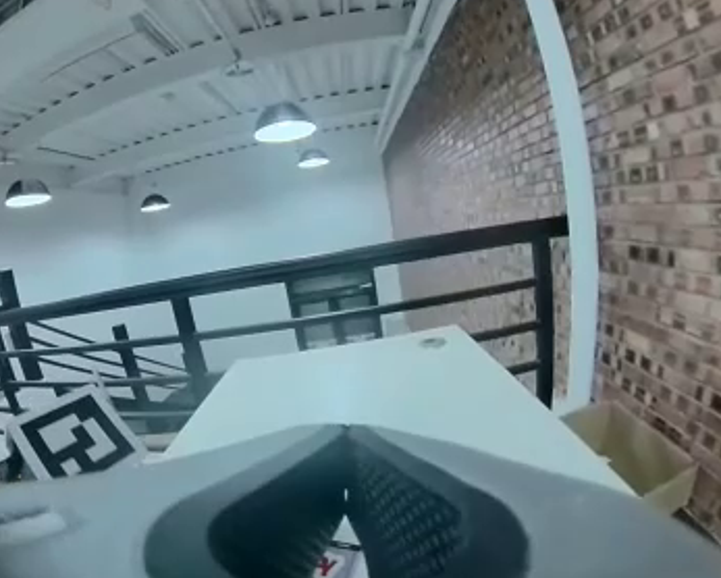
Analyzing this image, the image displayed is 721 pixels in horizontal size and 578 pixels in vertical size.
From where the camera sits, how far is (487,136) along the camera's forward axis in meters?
1.707

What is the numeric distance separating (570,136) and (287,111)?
1.997 m

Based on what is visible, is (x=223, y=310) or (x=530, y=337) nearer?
(x=530, y=337)

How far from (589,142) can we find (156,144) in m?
5.430

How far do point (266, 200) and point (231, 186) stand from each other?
2.435 feet

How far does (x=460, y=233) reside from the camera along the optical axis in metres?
1.083

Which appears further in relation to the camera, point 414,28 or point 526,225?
point 414,28

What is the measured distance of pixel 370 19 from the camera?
227.6 centimetres

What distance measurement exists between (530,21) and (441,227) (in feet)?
6.929

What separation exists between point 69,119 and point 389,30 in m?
3.331

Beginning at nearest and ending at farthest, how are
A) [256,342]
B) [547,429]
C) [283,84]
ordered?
1. [547,429]
2. [283,84]
3. [256,342]

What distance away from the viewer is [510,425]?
41.0 cm

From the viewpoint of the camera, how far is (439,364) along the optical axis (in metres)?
0.630

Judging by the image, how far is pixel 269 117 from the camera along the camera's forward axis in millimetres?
2160

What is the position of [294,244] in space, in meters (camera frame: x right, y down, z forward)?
(-1.204, -0.805, 5.595)

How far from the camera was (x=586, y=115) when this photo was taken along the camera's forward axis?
897mm

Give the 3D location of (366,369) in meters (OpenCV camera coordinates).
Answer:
(0.014, 0.173, 0.673)

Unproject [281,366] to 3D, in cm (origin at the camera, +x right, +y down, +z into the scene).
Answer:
(-19.1, 19.1, 74.8)

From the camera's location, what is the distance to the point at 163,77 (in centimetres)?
227.7

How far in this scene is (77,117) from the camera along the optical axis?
2.270 m

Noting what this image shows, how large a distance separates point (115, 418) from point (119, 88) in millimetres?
3633

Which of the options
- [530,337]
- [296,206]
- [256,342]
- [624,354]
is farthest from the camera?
[256,342]

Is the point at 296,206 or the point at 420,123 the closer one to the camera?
the point at 420,123
